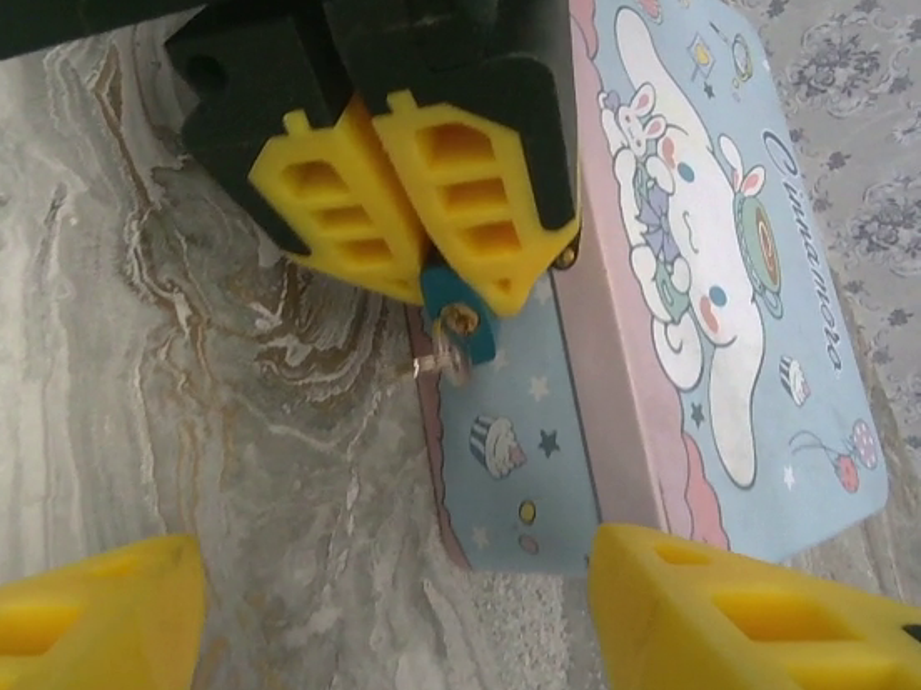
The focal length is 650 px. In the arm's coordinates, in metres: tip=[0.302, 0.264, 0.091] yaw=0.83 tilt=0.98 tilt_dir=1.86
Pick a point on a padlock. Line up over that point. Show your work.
Padlock: at (457, 327)
Where the gripper would land: (200, 560)
Gap right in the picture ~ 0.030 m
Gap up in the picture ~ 0.045 m
Picture right, in the arm's axes = (cos(yaw), sin(yaw)) = (cos(0.83), sin(0.83)) = (0.675, 0.738)
Picture up, in the arm's axes = (-sin(yaw), cos(yaw)) = (-0.738, 0.675)
Move = gap right * picture right + gap up * picture up = 0.030 * (0.675, 0.738) + 0.045 * (-0.738, 0.675) = (-0.013, 0.053) m
Goal = tip + move = (0.302, 0.264) + (-0.013, 0.053) = (0.289, 0.317) m
Length of the move = sqrt((-0.013)**2 + 0.053**2) = 0.055 m
Lined up before moving (within 0.02 m)? 0.055 >= 0.02, so no
